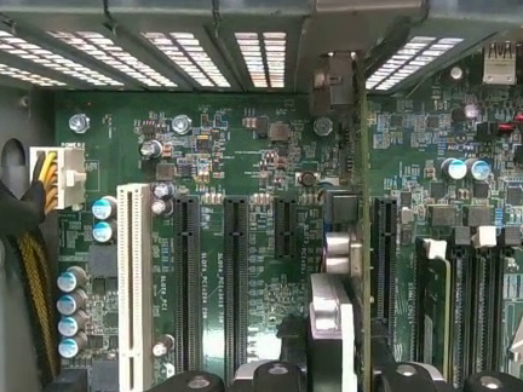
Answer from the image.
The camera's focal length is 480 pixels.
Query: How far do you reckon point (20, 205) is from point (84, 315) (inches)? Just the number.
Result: 3.0
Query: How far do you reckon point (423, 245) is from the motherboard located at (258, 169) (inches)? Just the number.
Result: 3.0
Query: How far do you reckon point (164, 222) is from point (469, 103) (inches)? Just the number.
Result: 5.5
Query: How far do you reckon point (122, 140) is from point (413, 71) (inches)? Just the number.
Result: 4.9
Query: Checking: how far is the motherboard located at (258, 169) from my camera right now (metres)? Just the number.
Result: 0.205
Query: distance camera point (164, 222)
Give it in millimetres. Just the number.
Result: 208
